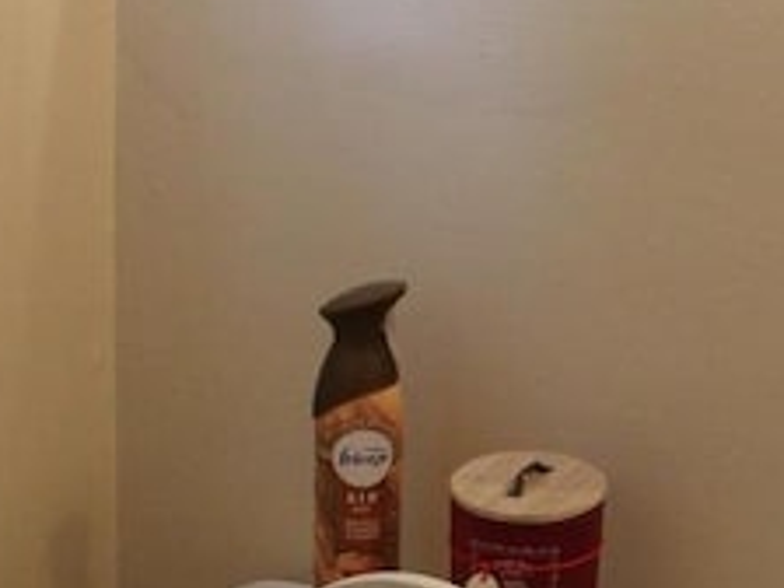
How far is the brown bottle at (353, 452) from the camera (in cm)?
186.2
